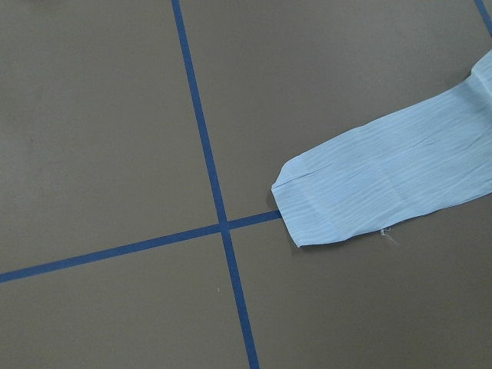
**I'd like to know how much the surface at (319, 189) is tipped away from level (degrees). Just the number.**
1

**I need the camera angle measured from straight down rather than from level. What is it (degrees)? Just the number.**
14

